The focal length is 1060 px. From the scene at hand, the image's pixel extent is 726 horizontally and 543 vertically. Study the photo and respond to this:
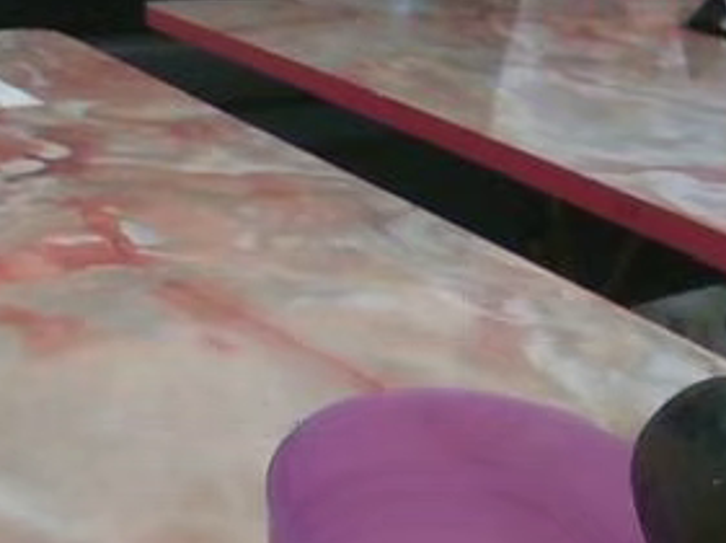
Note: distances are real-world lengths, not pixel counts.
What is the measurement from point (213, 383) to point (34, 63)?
509 mm

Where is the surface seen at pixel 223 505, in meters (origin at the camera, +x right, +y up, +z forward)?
(-0.040, -0.068, 0.301)

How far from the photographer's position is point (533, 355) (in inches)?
16.42

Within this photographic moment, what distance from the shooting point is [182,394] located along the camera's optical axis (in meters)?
0.36

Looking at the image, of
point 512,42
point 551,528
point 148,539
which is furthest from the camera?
point 512,42

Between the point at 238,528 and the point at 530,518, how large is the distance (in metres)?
0.13

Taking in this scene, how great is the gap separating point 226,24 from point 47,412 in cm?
63.6

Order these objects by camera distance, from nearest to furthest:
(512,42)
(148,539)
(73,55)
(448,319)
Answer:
(148,539), (448,319), (73,55), (512,42)

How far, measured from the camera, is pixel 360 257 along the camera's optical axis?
0.49m

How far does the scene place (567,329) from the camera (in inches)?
17.50

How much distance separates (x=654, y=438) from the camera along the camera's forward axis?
10.2cm

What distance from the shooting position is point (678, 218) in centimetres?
56.8

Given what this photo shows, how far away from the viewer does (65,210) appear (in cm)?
50.7

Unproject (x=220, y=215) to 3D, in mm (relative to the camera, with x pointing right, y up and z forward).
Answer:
(-71, 28, 526)

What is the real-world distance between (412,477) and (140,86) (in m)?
0.61

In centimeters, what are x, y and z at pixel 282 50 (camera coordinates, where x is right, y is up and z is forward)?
(-6.3, 17.1, 83.6)

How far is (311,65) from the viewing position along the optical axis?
79.8 centimetres

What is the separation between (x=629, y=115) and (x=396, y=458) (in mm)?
609

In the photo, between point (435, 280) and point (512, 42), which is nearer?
point (435, 280)

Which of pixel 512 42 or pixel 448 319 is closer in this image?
pixel 448 319

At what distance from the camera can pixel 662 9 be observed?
4.019 ft

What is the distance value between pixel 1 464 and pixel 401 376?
0.15 m
